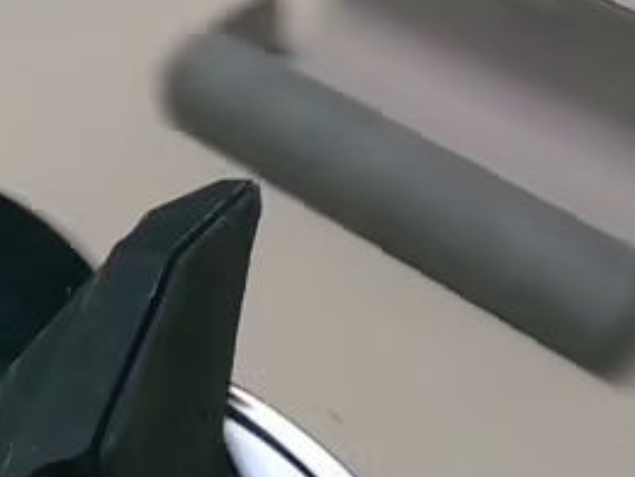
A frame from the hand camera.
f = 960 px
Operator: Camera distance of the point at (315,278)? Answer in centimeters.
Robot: I'd say 25.0 centimeters.
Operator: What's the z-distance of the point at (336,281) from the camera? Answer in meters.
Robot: Approximately 0.250 meters.
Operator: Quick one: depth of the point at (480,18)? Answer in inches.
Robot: Roughly 11.8 inches.
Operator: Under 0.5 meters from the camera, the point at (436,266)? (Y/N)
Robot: Y
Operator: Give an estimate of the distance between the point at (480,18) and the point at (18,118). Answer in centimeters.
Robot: About 14.4 centimeters.
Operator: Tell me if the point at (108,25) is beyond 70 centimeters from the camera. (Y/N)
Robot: N
